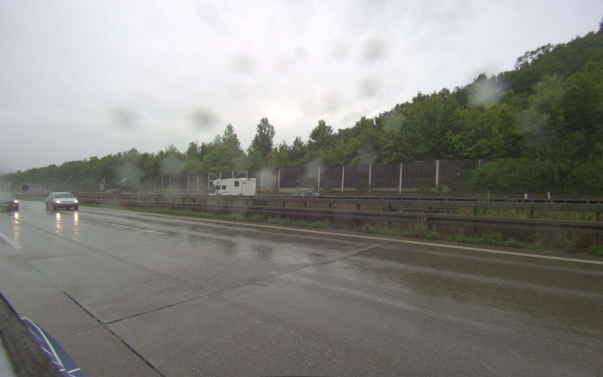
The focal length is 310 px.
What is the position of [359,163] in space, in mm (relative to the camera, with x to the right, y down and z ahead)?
(7965, -3003, 39826)

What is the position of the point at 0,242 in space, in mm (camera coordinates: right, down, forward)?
(-8703, 1555, 9188)

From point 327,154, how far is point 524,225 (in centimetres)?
3533

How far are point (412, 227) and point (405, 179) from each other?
90.5 ft

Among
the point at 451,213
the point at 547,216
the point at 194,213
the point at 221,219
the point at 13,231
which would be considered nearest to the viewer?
the point at 547,216

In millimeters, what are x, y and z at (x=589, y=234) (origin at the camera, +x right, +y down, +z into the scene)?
(6741, 1052, 7222)

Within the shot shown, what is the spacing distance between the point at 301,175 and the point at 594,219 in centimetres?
3973

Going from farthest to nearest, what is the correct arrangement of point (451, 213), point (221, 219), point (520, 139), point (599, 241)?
point (520, 139) > point (221, 219) > point (451, 213) > point (599, 241)

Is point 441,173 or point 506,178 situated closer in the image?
point 506,178

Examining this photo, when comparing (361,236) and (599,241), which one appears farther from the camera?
(361,236)

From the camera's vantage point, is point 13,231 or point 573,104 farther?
point 573,104

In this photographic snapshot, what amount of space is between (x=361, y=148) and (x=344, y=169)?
3.50m

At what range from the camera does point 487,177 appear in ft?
98.5

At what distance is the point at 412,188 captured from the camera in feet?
116

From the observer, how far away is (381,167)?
37998 mm

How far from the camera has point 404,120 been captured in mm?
37894

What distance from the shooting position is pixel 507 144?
31847 millimetres

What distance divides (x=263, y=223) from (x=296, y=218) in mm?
1499

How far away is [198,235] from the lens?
1058 centimetres

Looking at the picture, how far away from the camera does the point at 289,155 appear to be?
53.2m

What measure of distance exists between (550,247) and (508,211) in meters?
1.55

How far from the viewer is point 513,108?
108 feet

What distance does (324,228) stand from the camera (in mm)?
11848
